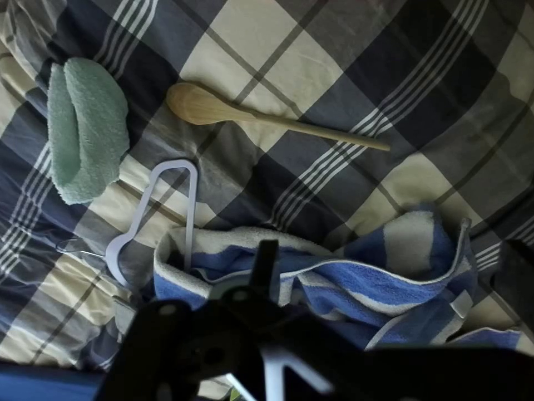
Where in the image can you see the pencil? No pencil in view, so I can't say.
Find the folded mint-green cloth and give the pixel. (87, 131)
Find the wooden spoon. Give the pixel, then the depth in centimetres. (268, 118), 53.9 cm
